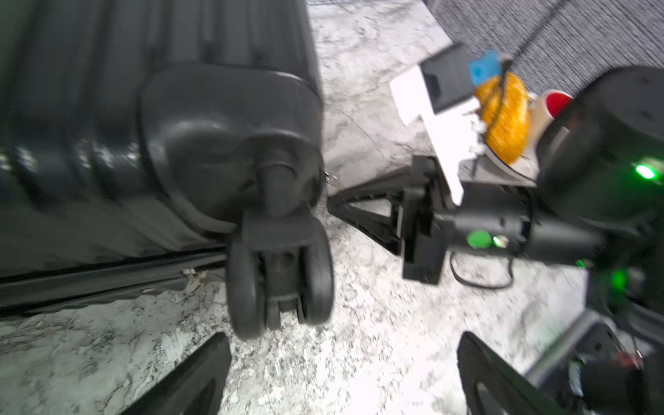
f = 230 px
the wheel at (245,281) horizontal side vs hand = Left.
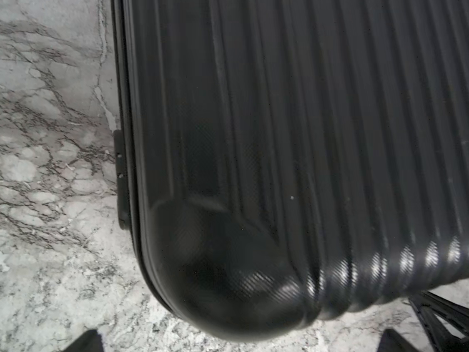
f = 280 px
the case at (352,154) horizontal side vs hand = Right.
